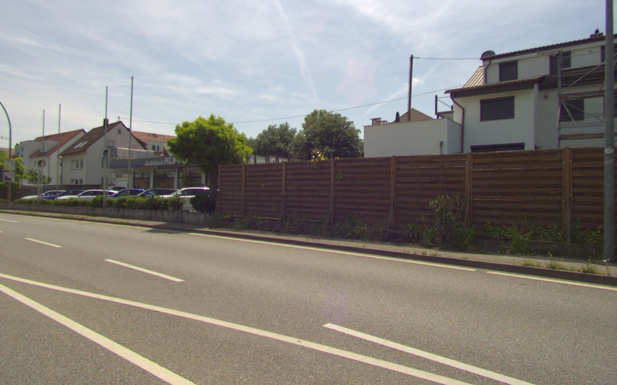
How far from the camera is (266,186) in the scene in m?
13.2

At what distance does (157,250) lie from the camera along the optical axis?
32.3 ft

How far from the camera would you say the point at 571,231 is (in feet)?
26.3

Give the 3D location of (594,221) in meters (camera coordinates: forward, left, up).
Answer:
(7.82, -5.38, -0.53)

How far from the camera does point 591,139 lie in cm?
2135

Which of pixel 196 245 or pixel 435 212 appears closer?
pixel 435 212

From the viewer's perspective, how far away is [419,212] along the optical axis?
9.96m

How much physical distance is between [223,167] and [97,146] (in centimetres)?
5127

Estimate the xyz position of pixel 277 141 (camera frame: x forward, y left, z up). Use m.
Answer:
(59.52, 4.51, 7.31)

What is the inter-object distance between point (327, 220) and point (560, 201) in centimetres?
551

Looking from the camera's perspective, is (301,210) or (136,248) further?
(301,210)

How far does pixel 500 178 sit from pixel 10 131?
37.5 metres

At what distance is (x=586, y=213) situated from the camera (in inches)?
310

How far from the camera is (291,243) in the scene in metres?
10.4

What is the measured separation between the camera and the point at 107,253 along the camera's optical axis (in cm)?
944

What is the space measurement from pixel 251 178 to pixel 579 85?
1868cm

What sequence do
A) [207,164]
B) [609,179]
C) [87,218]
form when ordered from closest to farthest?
1. [609,179]
2. [207,164]
3. [87,218]

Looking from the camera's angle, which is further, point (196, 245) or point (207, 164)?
point (207, 164)

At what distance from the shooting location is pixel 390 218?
10.3 m

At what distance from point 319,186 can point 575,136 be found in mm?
15653

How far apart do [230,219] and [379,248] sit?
6.42 m

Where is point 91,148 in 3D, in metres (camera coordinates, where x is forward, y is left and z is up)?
(57.12, 30.87, 6.14)

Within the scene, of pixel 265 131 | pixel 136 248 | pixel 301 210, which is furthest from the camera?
pixel 265 131
